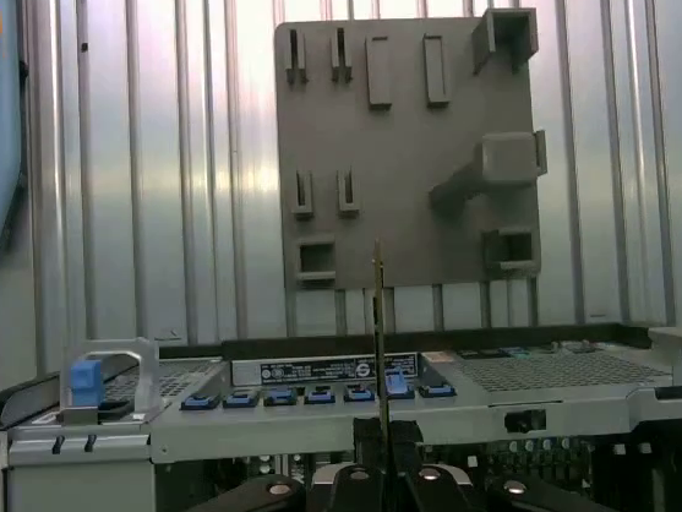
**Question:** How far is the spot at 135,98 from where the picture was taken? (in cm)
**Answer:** Roughly 39.5 cm from the viewpoint.

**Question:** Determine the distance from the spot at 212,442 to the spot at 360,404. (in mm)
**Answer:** Straight line: 71 mm.

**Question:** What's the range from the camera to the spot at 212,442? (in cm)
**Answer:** Looks like 21.8 cm.

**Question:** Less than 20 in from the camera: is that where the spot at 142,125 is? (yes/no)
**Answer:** Yes.

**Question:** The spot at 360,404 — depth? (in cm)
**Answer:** The depth is 23.8 cm.

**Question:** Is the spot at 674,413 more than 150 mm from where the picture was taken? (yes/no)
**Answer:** Yes.

